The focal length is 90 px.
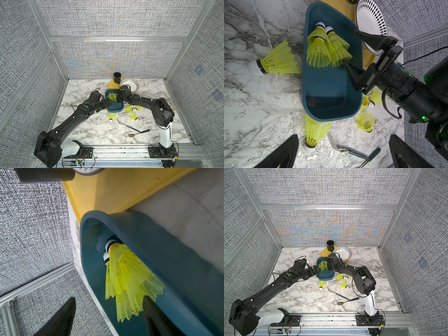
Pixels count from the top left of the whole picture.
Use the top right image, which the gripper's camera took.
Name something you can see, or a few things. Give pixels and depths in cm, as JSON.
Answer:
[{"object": "desk", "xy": [241, 101], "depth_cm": 17.6}]

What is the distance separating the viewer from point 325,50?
21.7cm

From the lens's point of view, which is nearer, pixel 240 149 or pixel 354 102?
pixel 240 149

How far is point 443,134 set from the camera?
0.114 metres

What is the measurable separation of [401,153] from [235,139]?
0.246m

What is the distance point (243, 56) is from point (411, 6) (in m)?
0.683

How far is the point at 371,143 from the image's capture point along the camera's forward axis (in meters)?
0.372

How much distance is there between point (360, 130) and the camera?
340mm

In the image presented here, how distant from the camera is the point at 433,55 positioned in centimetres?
55.3

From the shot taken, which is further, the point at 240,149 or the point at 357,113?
the point at 357,113

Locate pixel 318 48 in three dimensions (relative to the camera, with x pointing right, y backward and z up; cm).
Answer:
(-3.7, -20.7, 7.1)

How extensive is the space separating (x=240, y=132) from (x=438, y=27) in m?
0.949

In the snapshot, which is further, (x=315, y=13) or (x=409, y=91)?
(x=315, y=13)

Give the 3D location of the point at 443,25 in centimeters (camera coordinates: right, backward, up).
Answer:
(63.0, -51.4, 32.4)

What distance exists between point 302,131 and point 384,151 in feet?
1.347

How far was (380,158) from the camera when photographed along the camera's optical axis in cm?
40.1

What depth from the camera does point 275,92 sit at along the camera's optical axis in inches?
8.07

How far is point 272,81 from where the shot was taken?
20.3 cm
